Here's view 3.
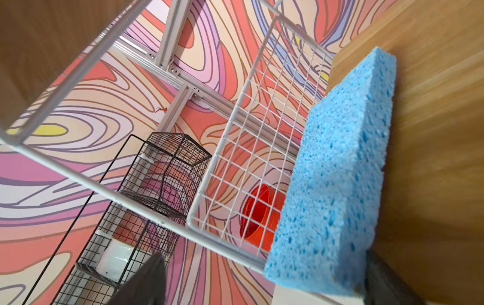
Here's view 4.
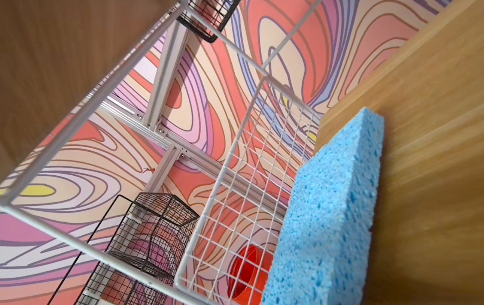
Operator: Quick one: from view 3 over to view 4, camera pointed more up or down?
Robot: Up
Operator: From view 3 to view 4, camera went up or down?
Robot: Up
